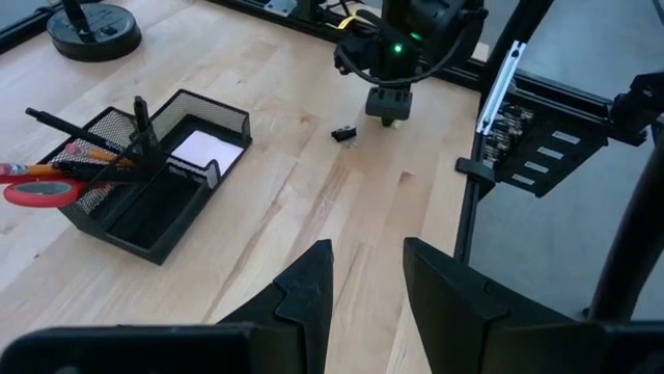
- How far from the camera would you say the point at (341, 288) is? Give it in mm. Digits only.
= 371
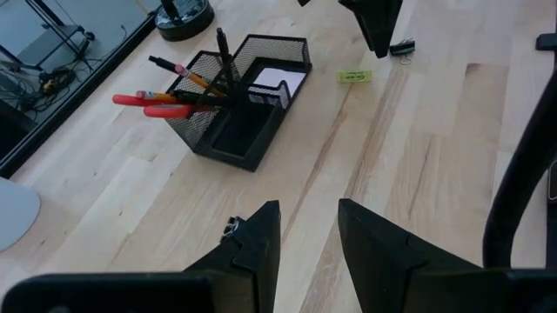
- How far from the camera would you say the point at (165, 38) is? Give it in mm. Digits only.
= 604
